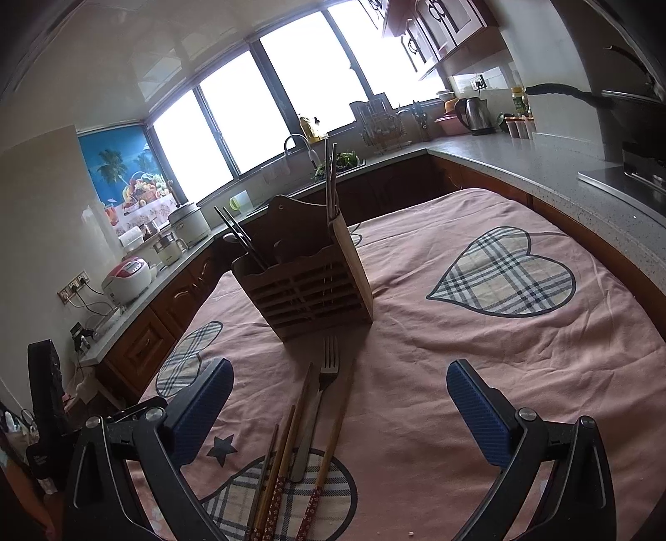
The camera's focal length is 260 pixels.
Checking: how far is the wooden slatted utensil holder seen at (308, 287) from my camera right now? 31.3 cm
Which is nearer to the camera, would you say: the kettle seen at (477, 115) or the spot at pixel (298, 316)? the spot at pixel (298, 316)
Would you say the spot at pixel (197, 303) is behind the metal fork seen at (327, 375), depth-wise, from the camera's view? yes
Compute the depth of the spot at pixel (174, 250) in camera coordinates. 144.3 cm
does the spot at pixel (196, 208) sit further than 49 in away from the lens yes
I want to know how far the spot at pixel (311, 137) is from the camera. 165.9 cm
